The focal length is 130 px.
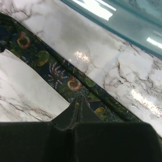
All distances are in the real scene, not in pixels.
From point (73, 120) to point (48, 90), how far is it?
0.138 m

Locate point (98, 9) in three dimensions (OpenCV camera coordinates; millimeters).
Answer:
(20, -81, 148)

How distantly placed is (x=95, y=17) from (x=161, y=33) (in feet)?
0.245

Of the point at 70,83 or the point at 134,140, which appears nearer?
the point at 134,140

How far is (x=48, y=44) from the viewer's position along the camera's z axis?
0.181m

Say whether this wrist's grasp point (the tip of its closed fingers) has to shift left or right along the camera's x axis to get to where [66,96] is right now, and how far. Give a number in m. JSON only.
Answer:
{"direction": "left", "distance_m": 0.020}

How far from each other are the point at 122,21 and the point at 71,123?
126 millimetres

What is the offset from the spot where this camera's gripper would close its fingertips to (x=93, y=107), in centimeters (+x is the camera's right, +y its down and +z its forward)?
(1.9, 1.6, 3.7)

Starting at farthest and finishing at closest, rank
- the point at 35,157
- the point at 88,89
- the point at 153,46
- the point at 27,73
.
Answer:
the point at 27,73
the point at 88,89
the point at 153,46
the point at 35,157

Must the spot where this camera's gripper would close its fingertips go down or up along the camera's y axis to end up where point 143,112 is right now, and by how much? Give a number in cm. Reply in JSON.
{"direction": "down", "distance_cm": 2.4}

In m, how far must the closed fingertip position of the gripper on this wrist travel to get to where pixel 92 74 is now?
0.045

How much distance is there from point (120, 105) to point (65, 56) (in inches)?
3.98

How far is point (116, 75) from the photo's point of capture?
0.170 metres

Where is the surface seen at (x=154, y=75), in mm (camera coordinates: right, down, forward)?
(89, -7, 157)

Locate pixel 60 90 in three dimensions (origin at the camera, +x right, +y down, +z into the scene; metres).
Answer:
(-0.029, 0.013, 0.191)

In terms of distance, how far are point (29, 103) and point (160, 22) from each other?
8.77 inches

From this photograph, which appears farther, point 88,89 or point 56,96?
point 56,96

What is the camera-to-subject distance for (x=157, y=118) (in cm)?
17.6

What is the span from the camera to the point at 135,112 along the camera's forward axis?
0.182m

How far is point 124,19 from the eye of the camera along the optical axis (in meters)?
0.144

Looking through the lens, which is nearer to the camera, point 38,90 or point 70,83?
point 70,83

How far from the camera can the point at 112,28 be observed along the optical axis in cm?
15.1

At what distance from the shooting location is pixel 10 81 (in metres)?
0.226

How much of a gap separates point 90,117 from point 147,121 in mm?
134

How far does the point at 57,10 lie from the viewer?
6.35 inches

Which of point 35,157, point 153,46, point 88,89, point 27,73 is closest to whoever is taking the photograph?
point 35,157

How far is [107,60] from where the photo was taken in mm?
167
